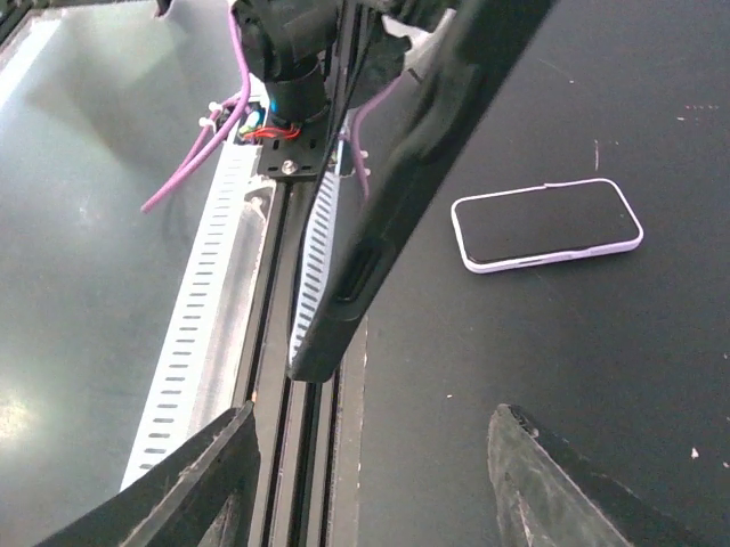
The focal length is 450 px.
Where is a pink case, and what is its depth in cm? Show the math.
Position in the image: (622, 245)
Opposite edges: (457, 238), (633, 210)
Size in pixels = sqrt((633 - 457)**2 + (238 - 210)**2) = 178 px
Actual size ~ 15.3 cm
Distance = focal length * actual size / size in pixels = 450 * 15.3 / 178 = 38.7 cm
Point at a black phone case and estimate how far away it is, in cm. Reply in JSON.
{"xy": [487, 37], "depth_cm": 6.7}
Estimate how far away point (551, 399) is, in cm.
32.0
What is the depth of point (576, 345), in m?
0.34
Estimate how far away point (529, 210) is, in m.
0.39
